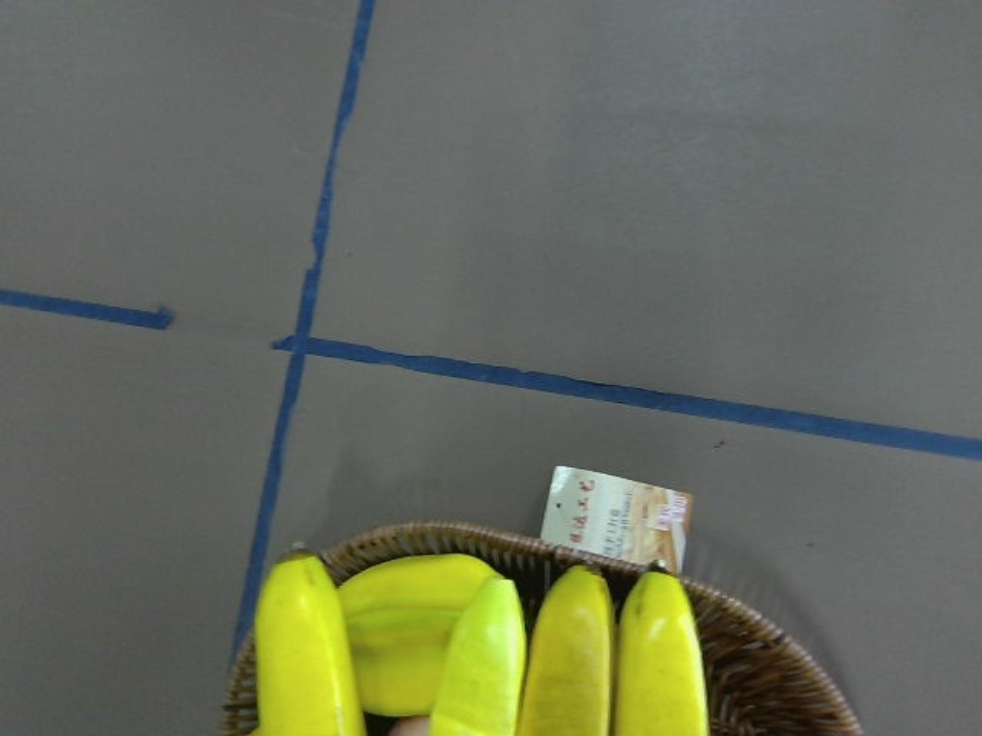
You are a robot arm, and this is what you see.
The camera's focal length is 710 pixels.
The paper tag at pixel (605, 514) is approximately 3.9cm in width.
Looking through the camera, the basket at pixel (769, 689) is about 30.9cm away.
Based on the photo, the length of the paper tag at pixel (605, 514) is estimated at 7.1cm.
